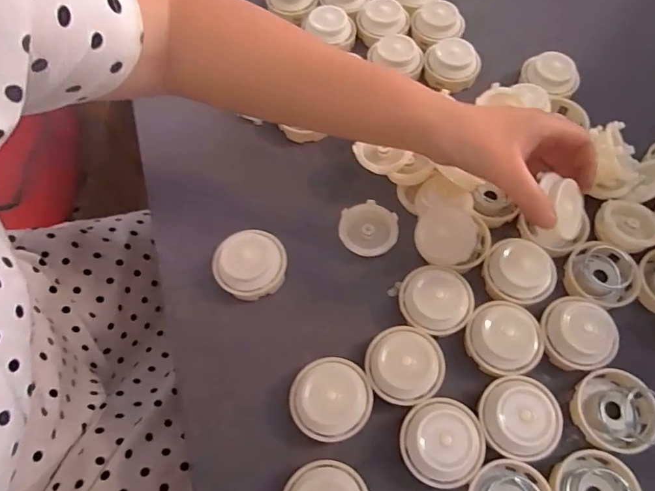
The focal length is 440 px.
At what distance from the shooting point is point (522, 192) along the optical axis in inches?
11.78

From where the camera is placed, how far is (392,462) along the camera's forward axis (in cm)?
33.7

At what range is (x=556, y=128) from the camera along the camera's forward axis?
305 millimetres

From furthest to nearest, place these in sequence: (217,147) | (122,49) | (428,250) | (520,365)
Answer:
1. (217,147)
2. (428,250)
3. (520,365)
4. (122,49)

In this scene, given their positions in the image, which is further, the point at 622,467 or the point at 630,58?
the point at 630,58

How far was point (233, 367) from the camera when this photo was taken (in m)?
0.396

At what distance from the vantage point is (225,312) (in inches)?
16.35

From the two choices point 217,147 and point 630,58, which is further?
point 630,58

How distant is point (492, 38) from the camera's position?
25.15 inches

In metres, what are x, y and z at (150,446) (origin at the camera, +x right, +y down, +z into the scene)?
(-0.179, 0.206, 0.461)

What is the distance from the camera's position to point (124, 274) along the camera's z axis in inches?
22.53

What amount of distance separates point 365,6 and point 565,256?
376 millimetres

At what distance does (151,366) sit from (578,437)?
1.595 feet

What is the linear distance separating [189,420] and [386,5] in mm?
500

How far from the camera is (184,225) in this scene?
0.443m

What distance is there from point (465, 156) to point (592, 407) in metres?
0.232

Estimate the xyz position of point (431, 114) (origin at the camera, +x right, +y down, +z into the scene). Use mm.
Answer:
(73, -90, 307)

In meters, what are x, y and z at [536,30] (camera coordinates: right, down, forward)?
(0.295, -0.300, 0.617)

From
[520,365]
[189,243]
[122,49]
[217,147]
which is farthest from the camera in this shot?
[217,147]

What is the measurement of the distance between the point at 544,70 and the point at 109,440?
60.6cm

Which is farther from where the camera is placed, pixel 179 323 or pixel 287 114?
pixel 179 323

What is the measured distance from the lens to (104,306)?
21.51 inches

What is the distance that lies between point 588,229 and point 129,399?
521 mm
